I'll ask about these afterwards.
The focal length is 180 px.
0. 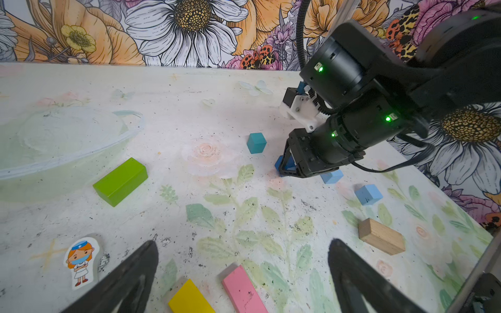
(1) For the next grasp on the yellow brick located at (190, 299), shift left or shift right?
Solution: left
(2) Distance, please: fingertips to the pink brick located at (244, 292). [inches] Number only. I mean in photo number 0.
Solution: 6.5
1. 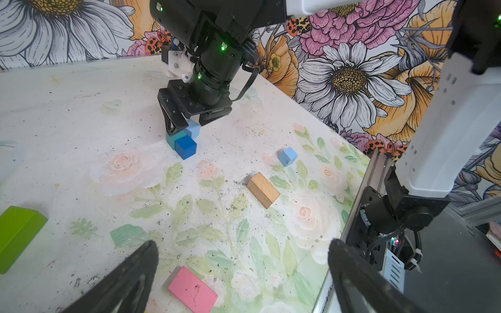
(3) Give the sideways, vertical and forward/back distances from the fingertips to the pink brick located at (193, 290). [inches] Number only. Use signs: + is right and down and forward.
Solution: [-2.5, 6.6, 2.7]
